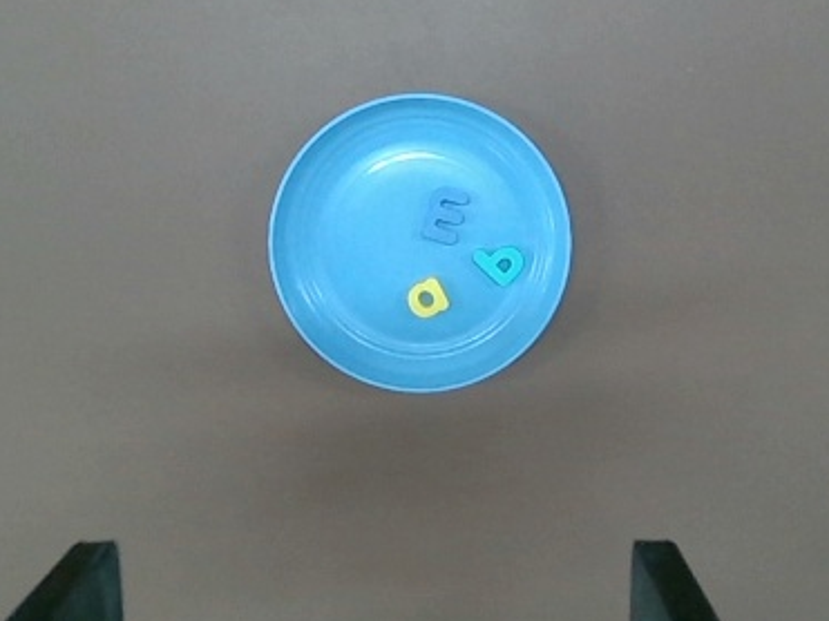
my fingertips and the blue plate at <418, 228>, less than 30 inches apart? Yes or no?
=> Yes.
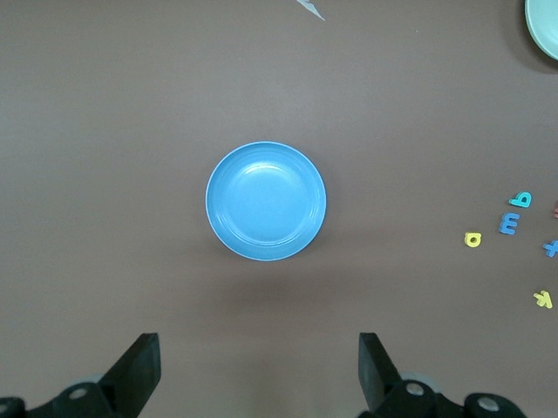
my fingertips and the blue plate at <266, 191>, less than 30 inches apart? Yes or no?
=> Yes.
